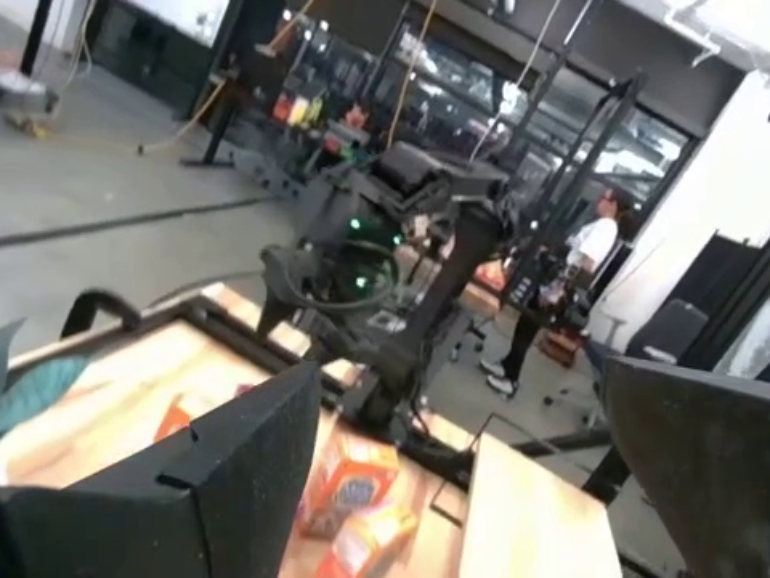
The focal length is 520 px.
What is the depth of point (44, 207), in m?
2.666
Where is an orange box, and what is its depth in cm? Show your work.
Position in the image: (355, 471)
Endpoints: (322, 537), (370, 440)
Span in pixels = sqrt((370 - 322)**2 + (537 - 440)**2) = 108 px
Physical span ~ 13.0 cm
Depth = focal length * physical span / span in pixels = 520 * 13.0 / 108 = 62.6 cm
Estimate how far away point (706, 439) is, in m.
0.073
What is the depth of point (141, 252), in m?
2.790
